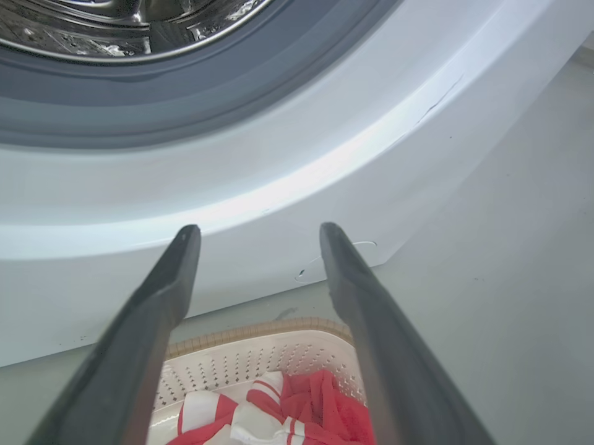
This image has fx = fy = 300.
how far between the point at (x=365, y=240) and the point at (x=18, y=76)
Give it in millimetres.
About 339 millimetres apart.
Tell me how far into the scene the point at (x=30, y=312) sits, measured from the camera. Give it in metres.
It's about 0.259 metres away.
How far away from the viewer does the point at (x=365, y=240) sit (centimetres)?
The camera is 37.1 centimetres from the point at (x=365, y=240).
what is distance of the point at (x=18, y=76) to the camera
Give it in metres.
Roughly 0.151 metres from the viewpoint.
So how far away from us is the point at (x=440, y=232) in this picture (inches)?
I'd say 23.5 inches.
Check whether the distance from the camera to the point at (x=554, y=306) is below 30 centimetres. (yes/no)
No.
